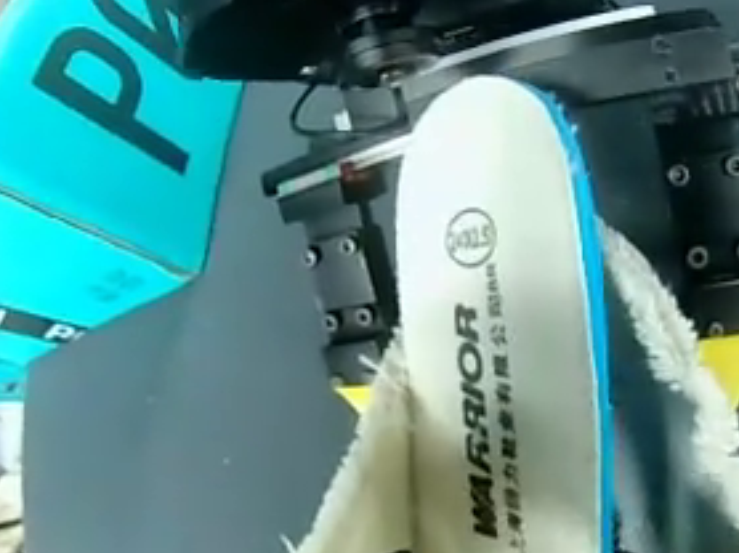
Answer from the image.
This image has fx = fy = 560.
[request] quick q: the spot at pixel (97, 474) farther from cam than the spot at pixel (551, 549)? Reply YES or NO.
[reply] YES
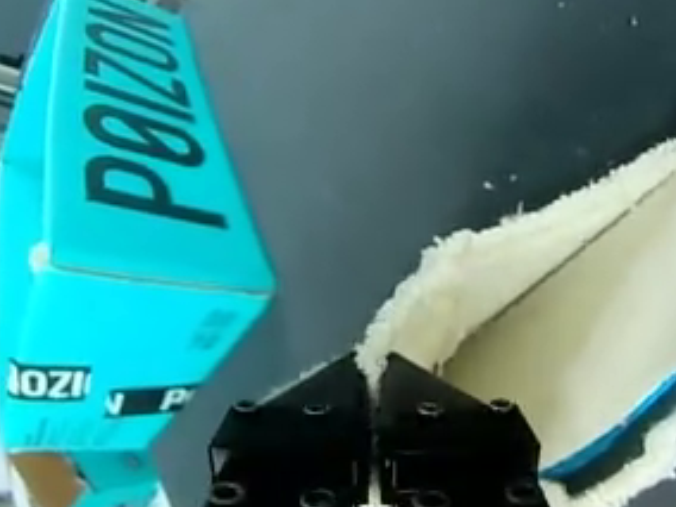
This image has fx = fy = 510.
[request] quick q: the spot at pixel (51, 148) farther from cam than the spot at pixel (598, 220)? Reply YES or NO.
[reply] YES
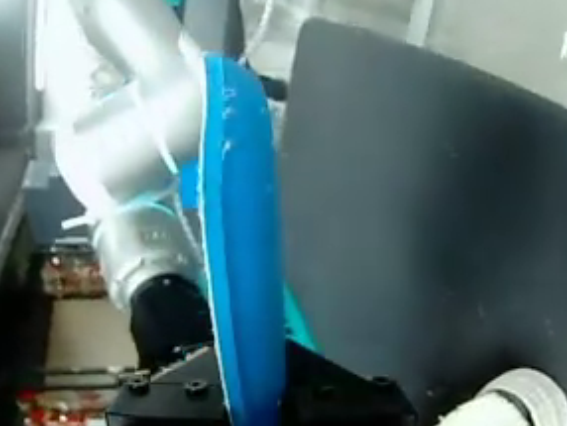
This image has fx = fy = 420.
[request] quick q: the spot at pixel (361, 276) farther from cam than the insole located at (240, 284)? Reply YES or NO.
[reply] YES
